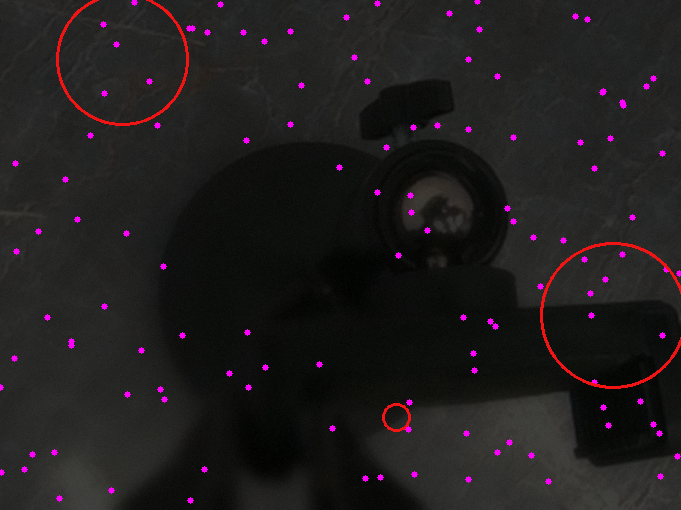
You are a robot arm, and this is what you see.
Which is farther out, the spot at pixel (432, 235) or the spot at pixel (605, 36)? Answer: spot at pixel (605, 36)
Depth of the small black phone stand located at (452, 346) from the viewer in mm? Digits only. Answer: 138
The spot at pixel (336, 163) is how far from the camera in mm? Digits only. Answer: 321
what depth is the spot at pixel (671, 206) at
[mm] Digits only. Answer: 352
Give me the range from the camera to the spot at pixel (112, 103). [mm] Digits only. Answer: 321
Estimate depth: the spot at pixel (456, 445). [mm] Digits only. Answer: 327
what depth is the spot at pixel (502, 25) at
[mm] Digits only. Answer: 350
